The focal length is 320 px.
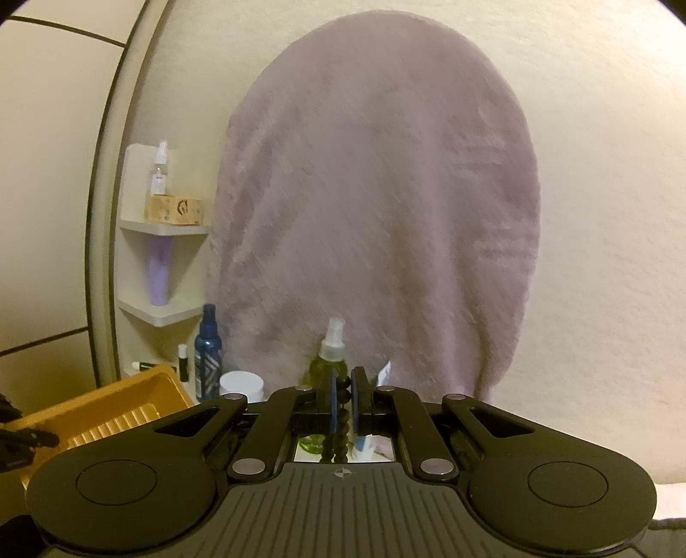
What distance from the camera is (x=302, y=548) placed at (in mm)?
36

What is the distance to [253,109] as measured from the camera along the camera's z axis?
0.370 meters

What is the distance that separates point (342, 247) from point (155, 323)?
0.919 feet

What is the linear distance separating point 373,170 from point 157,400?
1.364 feet

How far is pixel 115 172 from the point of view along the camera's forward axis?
48.1 centimetres

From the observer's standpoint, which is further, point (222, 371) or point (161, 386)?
point (222, 371)

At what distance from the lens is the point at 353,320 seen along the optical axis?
37.9 cm

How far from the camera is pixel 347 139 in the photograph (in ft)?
1.101

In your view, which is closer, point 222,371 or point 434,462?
point 434,462

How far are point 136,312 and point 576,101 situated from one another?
2.188 feet

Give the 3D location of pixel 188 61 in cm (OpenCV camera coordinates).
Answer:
(-29.2, -43.8, 42.6)

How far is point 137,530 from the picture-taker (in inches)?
1.26

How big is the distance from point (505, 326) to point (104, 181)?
2.386 ft

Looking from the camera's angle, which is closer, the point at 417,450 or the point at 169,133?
the point at 417,450

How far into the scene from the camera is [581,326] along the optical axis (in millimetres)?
323

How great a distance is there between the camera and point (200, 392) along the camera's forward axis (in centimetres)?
42.3

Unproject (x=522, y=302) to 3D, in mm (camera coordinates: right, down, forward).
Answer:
(192, 8, 306)

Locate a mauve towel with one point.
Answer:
[377, 223]
